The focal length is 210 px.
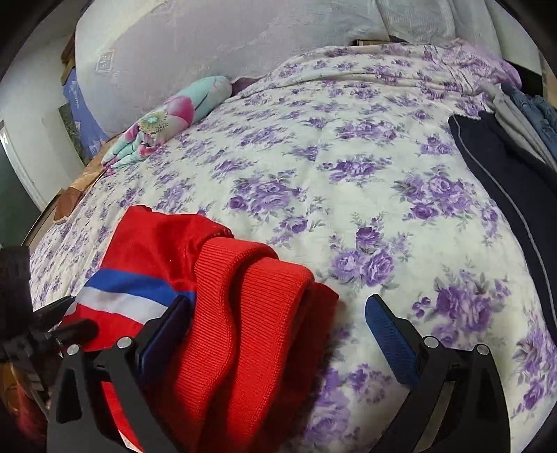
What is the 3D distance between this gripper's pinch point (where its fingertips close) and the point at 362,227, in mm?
74

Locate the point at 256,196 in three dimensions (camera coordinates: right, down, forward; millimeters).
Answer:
(-22, -39, 200)

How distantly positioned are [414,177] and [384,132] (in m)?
0.10

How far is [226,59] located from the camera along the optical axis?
565mm

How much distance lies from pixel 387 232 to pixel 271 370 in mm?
111

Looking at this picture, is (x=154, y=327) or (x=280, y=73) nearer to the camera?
(x=154, y=327)

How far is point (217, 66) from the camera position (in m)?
0.59

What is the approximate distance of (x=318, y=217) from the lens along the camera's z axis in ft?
0.53

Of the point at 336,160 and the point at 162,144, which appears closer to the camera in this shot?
the point at 336,160

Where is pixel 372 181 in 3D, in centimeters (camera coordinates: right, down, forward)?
(8.2, -5.0, 17.0)

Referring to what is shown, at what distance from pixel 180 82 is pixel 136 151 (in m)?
0.45

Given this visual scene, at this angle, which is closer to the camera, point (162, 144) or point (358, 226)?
point (358, 226)

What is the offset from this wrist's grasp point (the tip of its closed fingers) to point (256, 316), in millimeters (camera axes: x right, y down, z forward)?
(-11, -2, -41)

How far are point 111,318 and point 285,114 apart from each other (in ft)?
1.37

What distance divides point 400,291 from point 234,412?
106 millimetres

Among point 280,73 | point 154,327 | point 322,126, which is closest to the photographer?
point 154,327

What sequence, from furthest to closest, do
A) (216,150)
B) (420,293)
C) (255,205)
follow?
(216,150) > (255,205) > (420,293)

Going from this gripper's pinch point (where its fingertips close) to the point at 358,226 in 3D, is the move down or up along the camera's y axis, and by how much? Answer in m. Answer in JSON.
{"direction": "up", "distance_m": 0.044}

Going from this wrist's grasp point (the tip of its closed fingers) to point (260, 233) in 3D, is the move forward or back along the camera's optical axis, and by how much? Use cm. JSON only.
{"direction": "forward", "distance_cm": 3.7}

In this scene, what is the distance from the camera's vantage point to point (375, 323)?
0.299 ft

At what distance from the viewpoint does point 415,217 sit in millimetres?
130

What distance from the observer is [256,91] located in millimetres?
553

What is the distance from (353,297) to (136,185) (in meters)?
0.45

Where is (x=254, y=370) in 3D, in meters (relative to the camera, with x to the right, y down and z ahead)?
(-0.011, 0.058, 0.080)

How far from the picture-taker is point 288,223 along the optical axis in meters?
0.17

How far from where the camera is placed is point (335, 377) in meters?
0.09

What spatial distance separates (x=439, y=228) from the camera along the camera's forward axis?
0.12 metres
